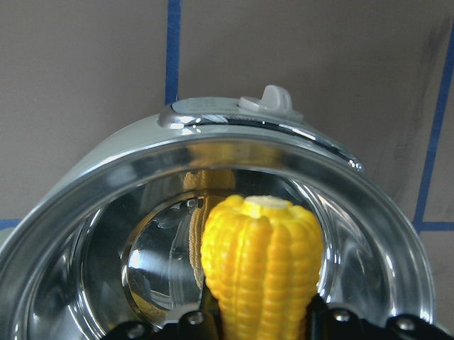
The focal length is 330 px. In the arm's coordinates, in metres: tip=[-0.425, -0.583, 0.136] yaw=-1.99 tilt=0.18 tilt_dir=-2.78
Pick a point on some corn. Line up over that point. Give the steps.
Corn: pixel (262, 249)
Where the gripper would land: (254, 288)
Offset right in the picture: about -0.003 m
Offset up in the picture: about 0.037 m
Picture right, in the arm's axes = (cos(yaw), sin(yaw)) = (cos(-1.99), sin(-1.99)) = (-0.407, -0.913)
Picture up, in the arm's axes = (-sin(yaw), cos(yaw)) = (0.913, -0.407)
Move = offset right * picture right + offset up * picture up = -0.003 * (-0.407, -0.913) + 0.037 * (0.913, -0.407) = (0.035, -0.012) m
Goal = tip + move = (-0.425, -0.583) + (0.035, -0.012) = (-0.390, -0.595) m
Length of the move = sqrt(0.035^2 + (-0.012)^2) = 0.037 m
Already lined up (within 0.02 m)? 0.037 >= 0.02, so no
